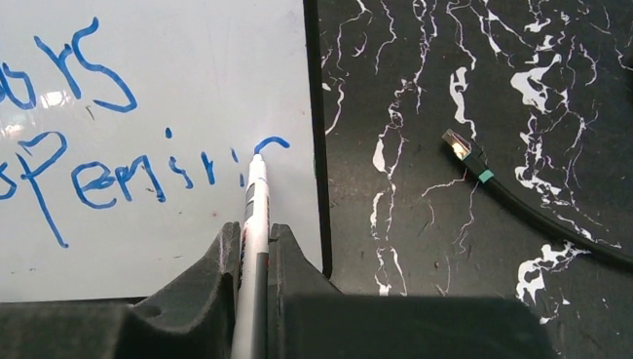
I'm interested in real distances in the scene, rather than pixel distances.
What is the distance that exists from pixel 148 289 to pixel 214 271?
17.4 centimetres

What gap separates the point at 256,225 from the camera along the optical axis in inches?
5.56

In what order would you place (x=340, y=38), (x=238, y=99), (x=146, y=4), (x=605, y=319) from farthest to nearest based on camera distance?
(x=340, y=38)
(x=605, y=319)
(x=238, y=99)
(x=146, y=4)

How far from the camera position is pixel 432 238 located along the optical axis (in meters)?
0.289

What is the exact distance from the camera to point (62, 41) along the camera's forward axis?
17.6cm

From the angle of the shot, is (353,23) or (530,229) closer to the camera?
(530,229)

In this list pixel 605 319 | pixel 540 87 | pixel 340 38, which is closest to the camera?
pixel 605 319

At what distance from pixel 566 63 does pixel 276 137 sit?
10.39 inches

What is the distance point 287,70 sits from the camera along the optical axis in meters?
0.189

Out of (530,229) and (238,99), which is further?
(530,229)

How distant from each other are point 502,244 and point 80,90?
10.42 inches

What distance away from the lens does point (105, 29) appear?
0.575ft

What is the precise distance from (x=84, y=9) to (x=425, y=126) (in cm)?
23.9

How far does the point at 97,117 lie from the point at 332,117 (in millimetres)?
182

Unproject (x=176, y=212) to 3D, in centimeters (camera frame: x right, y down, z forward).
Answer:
(-7.6, 1.8, 22.2)

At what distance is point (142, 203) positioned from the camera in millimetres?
219

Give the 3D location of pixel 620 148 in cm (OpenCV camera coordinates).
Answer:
(21.2, -2.1, 31.2)

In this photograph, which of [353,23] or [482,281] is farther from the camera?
[353,23]

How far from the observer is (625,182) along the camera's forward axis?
0.301 m

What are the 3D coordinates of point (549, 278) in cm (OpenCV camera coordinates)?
(14.6, 6.2, 27.6)

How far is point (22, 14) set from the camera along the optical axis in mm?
170

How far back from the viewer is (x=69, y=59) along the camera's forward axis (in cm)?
18.0
